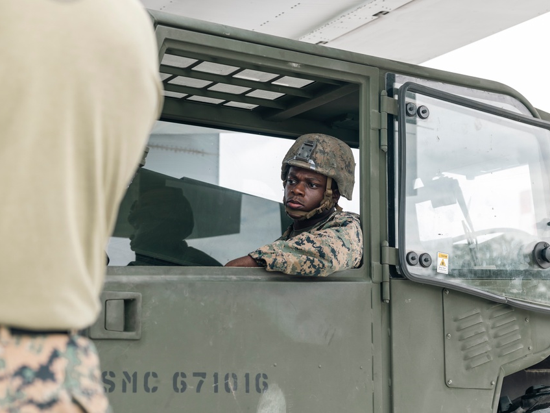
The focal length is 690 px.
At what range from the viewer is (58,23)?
960 mm

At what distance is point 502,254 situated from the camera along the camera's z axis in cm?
283

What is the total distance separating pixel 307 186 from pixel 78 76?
97.2 inches

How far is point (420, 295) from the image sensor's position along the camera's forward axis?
2.67 m

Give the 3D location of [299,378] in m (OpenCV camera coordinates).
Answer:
(0.09, 0.60, 2.44)

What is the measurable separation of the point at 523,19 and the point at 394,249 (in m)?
2.87

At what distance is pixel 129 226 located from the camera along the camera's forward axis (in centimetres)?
351

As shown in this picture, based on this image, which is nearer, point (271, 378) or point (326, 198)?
point (271, 378)

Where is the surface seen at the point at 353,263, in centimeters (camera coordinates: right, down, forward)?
(30, 22, 265)

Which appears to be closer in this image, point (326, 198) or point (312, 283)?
point (312, 283)

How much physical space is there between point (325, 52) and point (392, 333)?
1.08 meters

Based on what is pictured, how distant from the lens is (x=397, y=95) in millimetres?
2713

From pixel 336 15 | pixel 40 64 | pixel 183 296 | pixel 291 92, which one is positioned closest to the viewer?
pixel 40 64

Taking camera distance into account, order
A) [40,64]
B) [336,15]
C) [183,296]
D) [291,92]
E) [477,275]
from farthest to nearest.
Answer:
1. [336,15]
2. [291,92]
3. [477,275]
4. [183,296]
5. [40,64]

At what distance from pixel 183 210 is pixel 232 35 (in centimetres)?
147

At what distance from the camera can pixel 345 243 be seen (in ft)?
8.48

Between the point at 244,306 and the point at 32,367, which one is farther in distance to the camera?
the point at 244,306

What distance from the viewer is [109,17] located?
1.01 m

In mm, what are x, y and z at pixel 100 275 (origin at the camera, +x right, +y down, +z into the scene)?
(-272, 107, 1079)

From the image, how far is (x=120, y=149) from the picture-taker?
104cm

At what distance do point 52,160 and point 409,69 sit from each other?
6.71 feet

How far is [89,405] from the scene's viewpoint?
100 cm

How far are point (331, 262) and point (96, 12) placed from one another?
1653mm
